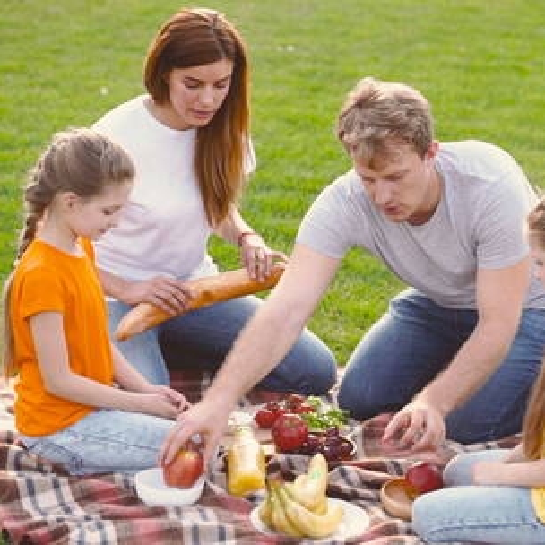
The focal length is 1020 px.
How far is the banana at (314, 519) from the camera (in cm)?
361.5
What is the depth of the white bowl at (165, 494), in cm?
385.5
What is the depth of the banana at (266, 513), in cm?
370.3
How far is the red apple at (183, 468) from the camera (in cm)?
380.7
